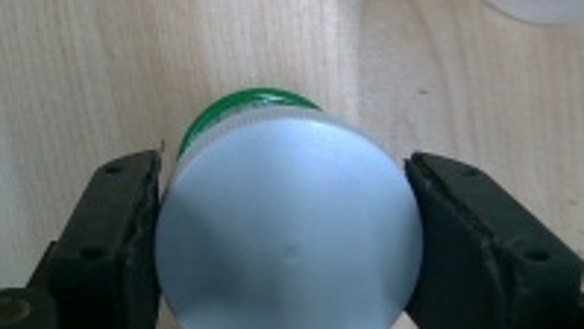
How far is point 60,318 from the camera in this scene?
2.68 inches

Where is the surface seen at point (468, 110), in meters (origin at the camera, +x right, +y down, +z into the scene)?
(0.044, -0.014, 0.168)

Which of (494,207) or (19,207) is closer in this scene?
(494,207)

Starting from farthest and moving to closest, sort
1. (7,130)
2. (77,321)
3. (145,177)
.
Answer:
(7,130) → (145,177) → (77,321)

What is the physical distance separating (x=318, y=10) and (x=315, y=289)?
0.291 ft

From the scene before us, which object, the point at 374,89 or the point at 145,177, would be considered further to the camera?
the point at 374,89

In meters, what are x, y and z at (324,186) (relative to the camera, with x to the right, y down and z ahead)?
(0.004, 0.003, 0.089)

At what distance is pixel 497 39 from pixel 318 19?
4.6cm

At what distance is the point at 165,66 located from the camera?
0.16m

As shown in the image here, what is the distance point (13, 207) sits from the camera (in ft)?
0.52

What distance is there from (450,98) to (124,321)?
118 mm

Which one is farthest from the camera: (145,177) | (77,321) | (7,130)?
(7,130)

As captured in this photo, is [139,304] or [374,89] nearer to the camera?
[139,304]

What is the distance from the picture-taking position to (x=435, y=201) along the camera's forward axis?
0.295 ft

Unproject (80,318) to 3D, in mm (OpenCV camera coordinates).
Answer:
(-24, 18, 71)

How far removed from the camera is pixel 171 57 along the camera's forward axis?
0.16 meters

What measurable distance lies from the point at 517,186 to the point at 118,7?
112 mm

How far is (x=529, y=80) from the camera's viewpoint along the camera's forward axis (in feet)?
0.55

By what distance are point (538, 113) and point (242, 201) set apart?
0.11 meters

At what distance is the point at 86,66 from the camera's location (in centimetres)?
15.6

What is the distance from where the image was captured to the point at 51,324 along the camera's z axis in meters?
0.06

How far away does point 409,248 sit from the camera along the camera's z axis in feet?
0.31
